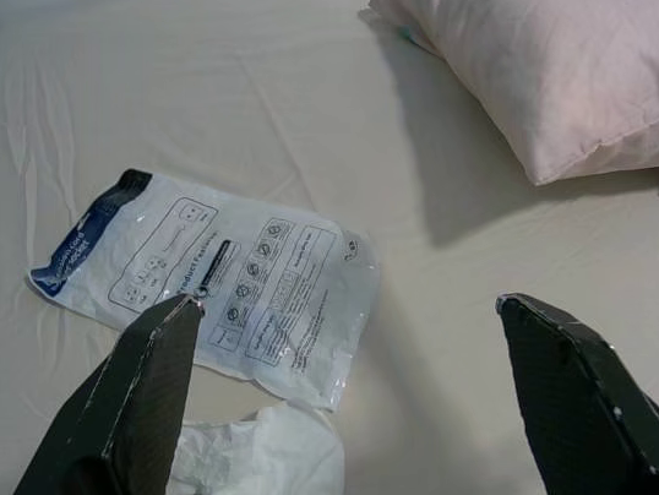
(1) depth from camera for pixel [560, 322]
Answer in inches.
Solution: 3.6 inches
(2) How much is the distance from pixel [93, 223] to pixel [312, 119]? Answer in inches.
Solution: 10.8 inches
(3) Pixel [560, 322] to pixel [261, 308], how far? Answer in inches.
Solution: 15.4 inches
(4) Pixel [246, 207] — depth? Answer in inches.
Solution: 21.3 inches
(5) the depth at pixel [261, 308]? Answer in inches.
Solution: 18.3 inches
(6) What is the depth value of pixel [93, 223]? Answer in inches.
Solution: 21.3 inches
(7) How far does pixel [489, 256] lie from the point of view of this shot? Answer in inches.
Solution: 18.7 inches
